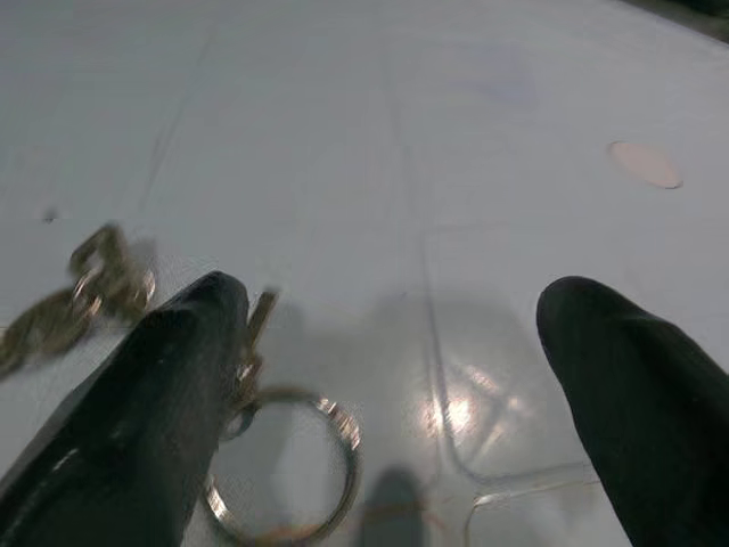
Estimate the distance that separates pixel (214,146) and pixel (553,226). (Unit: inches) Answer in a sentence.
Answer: Measured in 3D, the distance from pixel (214,146) to pixel (553,226) is 6.2 in.
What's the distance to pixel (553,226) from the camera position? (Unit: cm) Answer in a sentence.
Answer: From the viewpoint of this photo, pixel (553,226) is 21.6 cm away.
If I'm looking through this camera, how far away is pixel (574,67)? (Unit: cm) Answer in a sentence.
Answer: Pixel (574,67) is at a depth of 36.7 cm.
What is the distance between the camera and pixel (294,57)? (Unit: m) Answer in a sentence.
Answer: Pixel (294,57) sits 0.274 m from the camera.
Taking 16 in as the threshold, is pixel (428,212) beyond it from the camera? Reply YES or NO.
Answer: NO
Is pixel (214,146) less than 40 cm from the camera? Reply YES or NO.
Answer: YES
